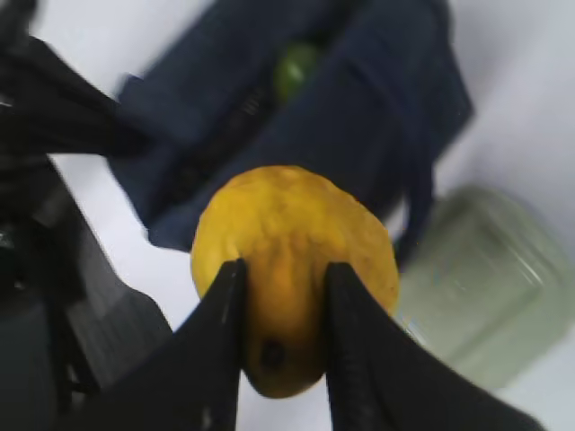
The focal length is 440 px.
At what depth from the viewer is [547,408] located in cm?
30.3

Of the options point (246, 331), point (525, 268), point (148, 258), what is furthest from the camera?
point (148, 258)

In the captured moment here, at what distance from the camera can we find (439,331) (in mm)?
338

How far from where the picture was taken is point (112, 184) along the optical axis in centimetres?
49.6

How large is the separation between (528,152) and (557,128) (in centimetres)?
2.6

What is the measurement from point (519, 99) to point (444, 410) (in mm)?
343

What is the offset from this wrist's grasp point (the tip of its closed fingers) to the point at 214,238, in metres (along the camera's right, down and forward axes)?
(-0.020, -0.014, 0.005)

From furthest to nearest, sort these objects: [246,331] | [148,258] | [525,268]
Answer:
[148,258] > [525,268] > [246,331]

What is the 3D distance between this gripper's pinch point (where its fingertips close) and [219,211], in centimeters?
3.1

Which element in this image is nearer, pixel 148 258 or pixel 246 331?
pixel 246 331

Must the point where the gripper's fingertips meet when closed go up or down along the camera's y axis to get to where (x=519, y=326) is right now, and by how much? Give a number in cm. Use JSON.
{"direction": "down", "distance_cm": 6.6}

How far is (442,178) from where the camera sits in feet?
1.173

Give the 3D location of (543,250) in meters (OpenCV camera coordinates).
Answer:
(0.183, 0.037, 0.322)

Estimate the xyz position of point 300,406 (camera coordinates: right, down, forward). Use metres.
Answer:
(0.009, 0.174, 0.372)

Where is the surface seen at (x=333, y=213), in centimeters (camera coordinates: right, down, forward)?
(1.3, 0.4, 12.9)

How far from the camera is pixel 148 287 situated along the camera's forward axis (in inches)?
17.81

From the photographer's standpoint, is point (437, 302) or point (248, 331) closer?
point (248, 331)

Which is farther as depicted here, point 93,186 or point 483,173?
point 93,186

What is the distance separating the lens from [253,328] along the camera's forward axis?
102 millimetres

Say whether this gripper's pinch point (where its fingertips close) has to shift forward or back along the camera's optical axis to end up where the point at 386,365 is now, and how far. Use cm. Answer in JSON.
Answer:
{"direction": "back", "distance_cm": 4.9}

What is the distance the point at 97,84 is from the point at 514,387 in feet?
1.693

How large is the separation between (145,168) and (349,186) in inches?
5.31

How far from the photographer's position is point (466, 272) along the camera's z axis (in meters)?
0.337

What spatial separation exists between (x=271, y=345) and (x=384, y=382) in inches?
1.57

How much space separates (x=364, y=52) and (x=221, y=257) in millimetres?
164

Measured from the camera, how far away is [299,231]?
0.116 meters

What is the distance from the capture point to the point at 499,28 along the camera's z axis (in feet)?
1.178
